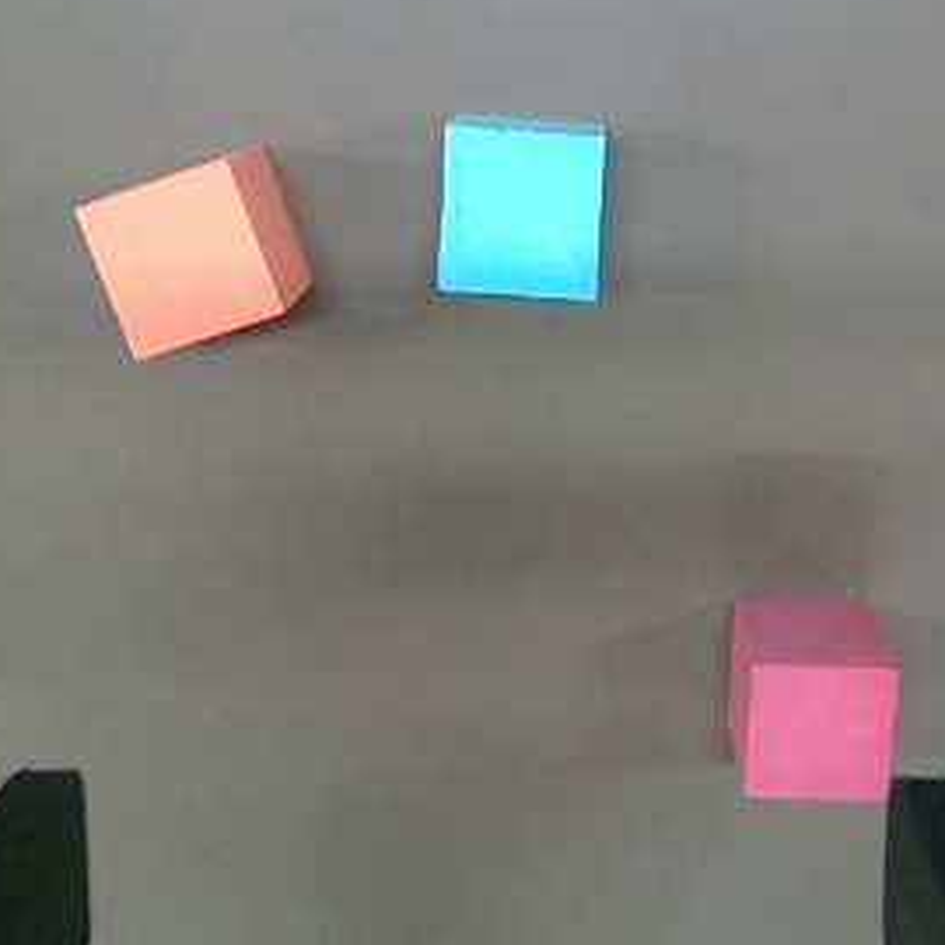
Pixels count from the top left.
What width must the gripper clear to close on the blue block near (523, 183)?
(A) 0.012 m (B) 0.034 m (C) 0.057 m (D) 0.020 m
(C) 0.057 m
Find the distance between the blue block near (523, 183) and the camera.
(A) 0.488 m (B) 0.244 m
(A) 0.488 m
